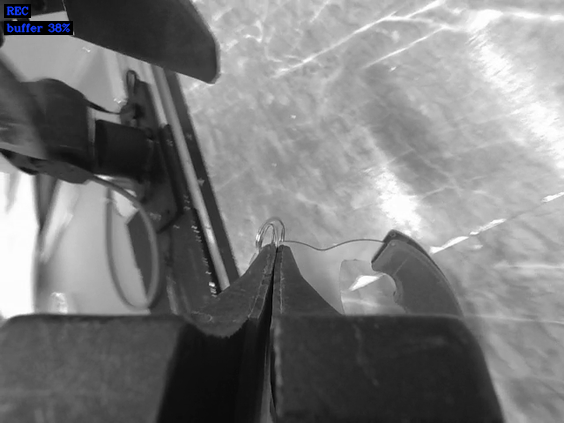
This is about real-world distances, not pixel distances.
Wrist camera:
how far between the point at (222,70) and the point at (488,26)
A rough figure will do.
0.25 meters
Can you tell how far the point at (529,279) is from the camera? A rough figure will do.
0.19 meters
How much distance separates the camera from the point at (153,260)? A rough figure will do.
0.39 meters
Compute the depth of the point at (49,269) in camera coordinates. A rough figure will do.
0.62 meters
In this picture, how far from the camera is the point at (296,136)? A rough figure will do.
0.29 meters
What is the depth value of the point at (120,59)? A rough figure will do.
0.50 meters
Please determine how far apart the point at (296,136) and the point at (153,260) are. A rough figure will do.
0.22 meters
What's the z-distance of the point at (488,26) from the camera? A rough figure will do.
0.21 meters
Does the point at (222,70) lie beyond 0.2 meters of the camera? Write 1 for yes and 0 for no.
1
